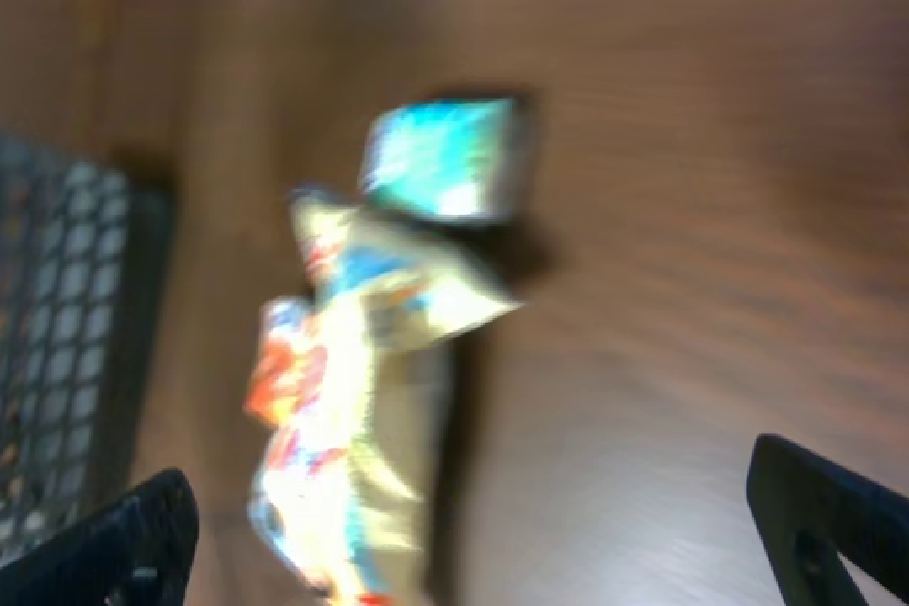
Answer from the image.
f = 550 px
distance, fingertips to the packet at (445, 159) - 0.177 m
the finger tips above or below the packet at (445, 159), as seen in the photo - below
